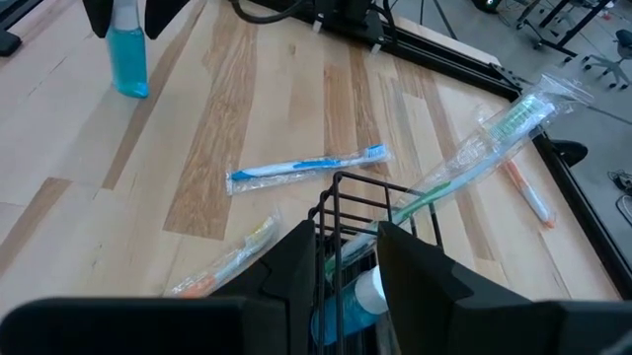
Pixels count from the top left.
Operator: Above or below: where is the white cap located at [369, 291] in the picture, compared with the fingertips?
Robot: below
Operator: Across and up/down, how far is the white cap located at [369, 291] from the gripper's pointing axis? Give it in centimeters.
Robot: 1.7 cm to the right / 5.9 cm down
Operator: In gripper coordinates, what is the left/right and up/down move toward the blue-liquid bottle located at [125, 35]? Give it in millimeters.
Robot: 168 mm to the left / 74 mm up
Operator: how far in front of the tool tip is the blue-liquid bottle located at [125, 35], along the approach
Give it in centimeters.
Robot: 18.9 cm
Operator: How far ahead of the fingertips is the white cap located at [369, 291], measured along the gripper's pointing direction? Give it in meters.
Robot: 0.041 m
